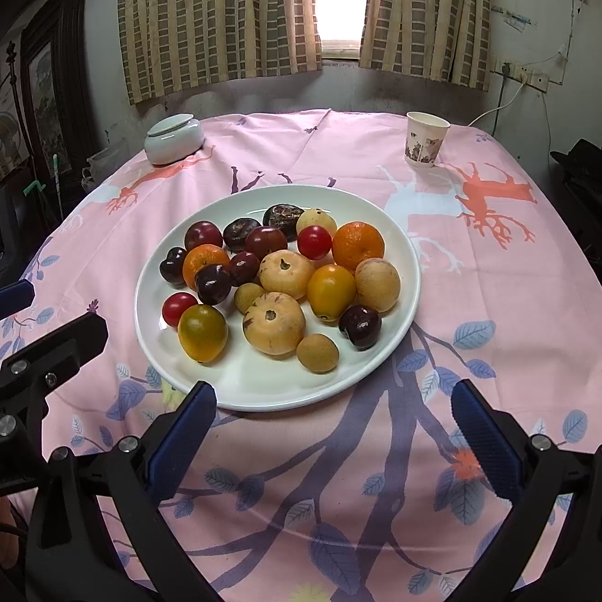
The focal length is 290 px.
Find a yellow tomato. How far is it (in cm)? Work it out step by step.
Position in the image: (331, 291)
Endpoints: (313, 312), (347, 270)
Apparent size = sqrt((347 - 313)^2 + (312 - 270)^2) = 54 px
True size: about 4.1 cm
Depth = focal length * true size / apparent size = 290 * 4.1 / 54 = 22.0 cm
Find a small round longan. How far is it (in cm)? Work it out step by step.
Position in the image: (317, 353)
Endpoints: (302, 340), (335, 367)
Apparent size = sqrt((335 - 302)^2 + (367 - 340)^2) = 43 px
True size: about 2.9 cm
Depth = focal length * true size / apparent size = 290 * 2.9 / 43 = 19.6 cm
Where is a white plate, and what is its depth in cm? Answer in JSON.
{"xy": [247, 385], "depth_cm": 19.2}
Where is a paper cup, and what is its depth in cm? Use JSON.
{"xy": [425, 139], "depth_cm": 37.5}
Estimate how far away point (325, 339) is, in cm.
19.1
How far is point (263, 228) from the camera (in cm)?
24.6
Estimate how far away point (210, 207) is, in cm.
28.9
